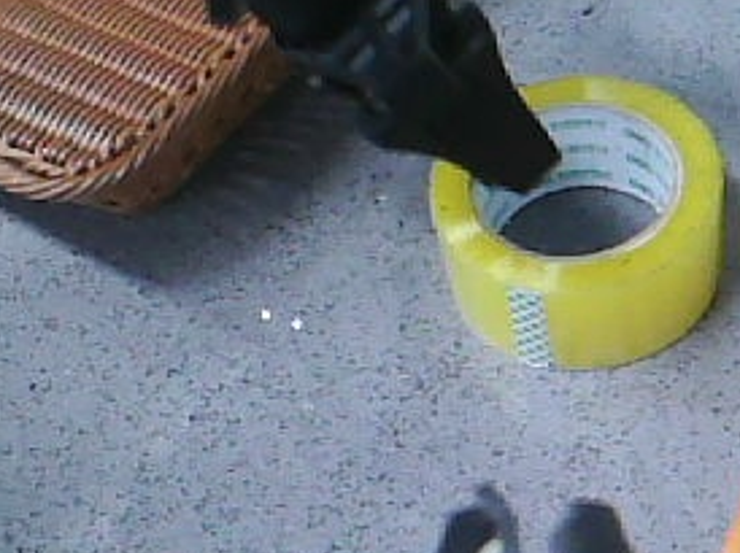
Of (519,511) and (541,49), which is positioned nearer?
(519,511)

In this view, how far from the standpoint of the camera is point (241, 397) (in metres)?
0.518

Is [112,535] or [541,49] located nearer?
[112,535]

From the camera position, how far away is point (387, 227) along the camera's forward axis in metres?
0.556

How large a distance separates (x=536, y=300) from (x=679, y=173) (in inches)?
2.87

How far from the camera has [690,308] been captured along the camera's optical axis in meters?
0.482

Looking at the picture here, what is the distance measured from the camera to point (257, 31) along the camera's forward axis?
1.787ft

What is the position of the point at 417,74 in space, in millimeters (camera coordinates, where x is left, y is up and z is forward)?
(-15, 65, 423)

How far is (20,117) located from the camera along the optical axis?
0.628m

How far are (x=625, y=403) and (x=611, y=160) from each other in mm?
108

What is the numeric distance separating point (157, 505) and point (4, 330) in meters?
0.116

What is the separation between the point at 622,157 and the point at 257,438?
0.182 meters

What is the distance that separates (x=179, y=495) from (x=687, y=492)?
0.604 ft

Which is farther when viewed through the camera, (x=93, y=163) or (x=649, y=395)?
(x=93, y=163)

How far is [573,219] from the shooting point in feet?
1.766

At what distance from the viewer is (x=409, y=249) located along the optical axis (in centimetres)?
54.6

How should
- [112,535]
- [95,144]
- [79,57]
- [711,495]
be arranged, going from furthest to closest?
1. [79,57]
2. [95,144]
3. [112,535]
4. [711,495]

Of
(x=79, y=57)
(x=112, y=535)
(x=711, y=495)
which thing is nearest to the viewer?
(x=711, y=495)

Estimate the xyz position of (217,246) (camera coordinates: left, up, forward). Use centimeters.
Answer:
(6.4, 1.3, 56.8)

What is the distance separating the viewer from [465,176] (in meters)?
0.496

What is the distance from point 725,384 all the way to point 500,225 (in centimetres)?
11.6

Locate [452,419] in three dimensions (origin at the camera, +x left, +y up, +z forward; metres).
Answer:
(-0.031, -0.053, 0.492)

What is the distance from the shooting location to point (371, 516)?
474 mm
